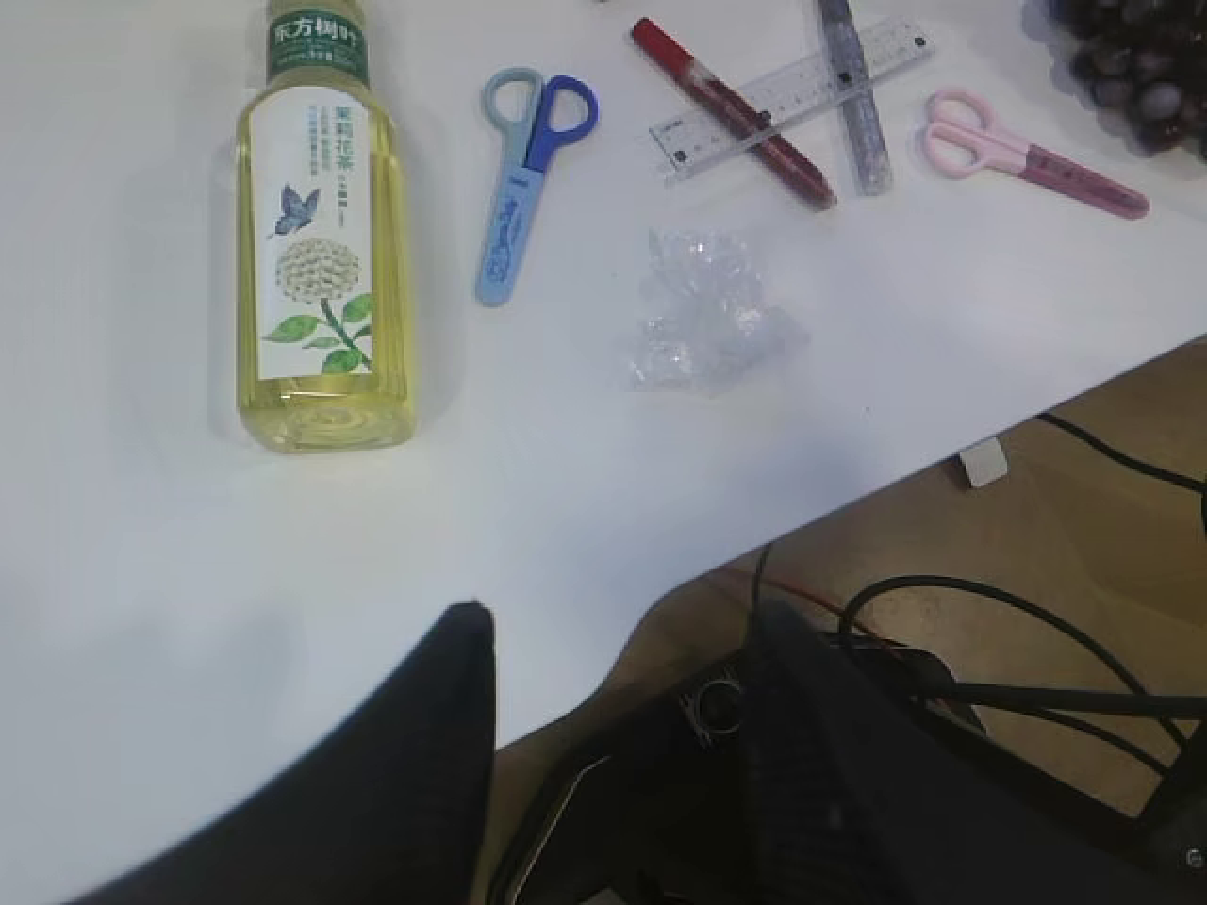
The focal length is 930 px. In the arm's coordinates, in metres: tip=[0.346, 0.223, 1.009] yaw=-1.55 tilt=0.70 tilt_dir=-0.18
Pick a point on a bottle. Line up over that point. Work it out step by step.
Bottle: at (325, 247)
Spot straight below the gripper: (501, 706)
Offset right in the image ≈ -0.074 m
Offset up in the image ≈ 0.156 m
Image right, in the arm's axes = (cos(yaw), sin(yaw)) = (cos(-1.55), sin(-1.55)) = (0.021, -1.000)
Image up, in the arm's axes = (-sin(yaw), cos(yaw)) = (1.000, 0.021)
Move = offset right · image right + offset up · image up = -0.074 · (0.021, -1.000) + 0.156 · (1.000, 0.021) = (0.154, 0.077) m
Target = tip + move = (0.346, 0.223) + (0.154, 0.077) = (0.500, 0.300) m
Length of the move = √(0.154² + 0.077²) = 0.172 m
Lined up before moving (within 0.02 m)? 0.172 ≥ 0.02, so no
